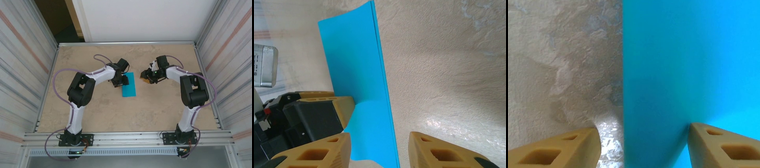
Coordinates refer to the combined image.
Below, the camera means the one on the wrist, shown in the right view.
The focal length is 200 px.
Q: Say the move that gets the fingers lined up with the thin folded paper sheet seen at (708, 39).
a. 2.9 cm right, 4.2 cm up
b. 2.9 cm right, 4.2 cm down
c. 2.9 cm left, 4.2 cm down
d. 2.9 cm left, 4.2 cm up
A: a.
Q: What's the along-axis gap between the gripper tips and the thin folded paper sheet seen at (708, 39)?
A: 1.2 cm
